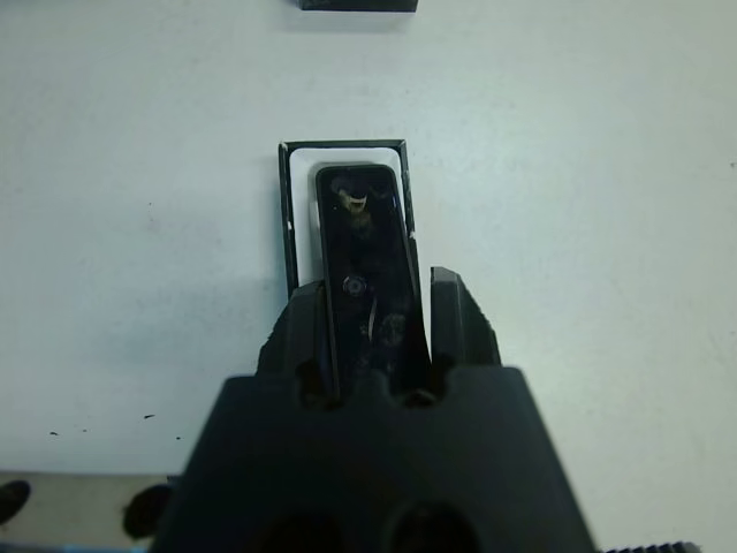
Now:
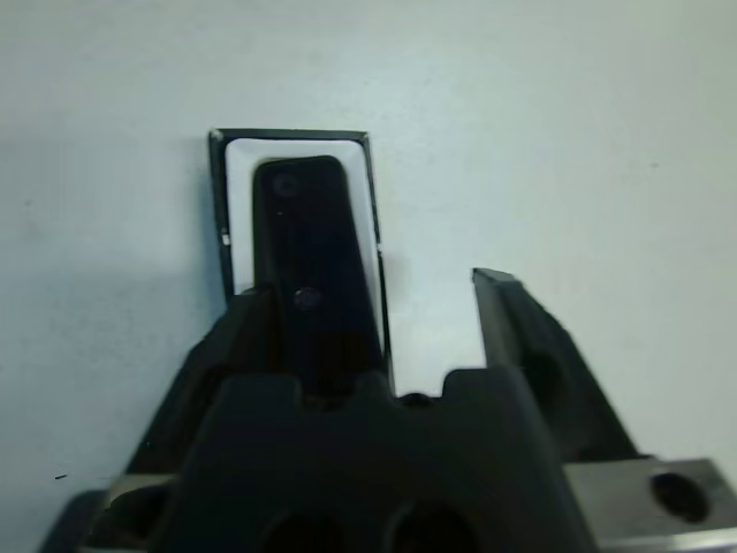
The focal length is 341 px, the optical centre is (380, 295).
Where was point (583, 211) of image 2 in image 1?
[643, 189]
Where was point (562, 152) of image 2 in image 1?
[614, 131]
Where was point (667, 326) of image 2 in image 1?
out of view
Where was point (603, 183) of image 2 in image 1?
[667, 161]
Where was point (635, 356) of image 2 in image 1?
[724, 353]
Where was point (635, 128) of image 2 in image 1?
[701, 106]
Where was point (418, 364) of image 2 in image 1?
hidden
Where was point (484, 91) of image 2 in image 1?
[522, 80]
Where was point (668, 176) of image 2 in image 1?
out of view
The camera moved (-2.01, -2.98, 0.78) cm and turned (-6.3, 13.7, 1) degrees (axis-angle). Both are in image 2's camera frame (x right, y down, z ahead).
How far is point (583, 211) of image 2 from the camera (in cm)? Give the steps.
Match in image 1: (643, 189)
Lens distortion: small
Corrected for the turn = (643, 189) rotated by (6.3, -13.7, -1) degrees = (536, 160)
Disparity in y = 160 - 211 = -51 px
Pixels from centre = 160 - 295 = -135 px
Depth = (focal length * move down - pixels from centre * move ahead) / disparity = (341 * (-2.98) - (-135) * 0.78) / (-51) = (-1016.18 - (-105.3)) / (-51) = -910.88 / (-51) = 17.9 cm
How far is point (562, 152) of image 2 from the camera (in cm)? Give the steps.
Match in image 1: (614, 131)
Lens distortion: small
Corrected for the turn = (614, 131) rotated by (6.3, -13.7, -1) degrees = (516, 103)
Disparity in y = 103 - 152 = -49 px
Pixels from centre = 103 - 295 = -192 px
Depth = (focal length * move down - pixels from centre * move ahead) / disparity = (341 * (-2.98) - (-192) * 0.78) / (-49) = (-1016.18 - (-149.76)) / (-49) = -866.42 / (-49) = 17.7 cm
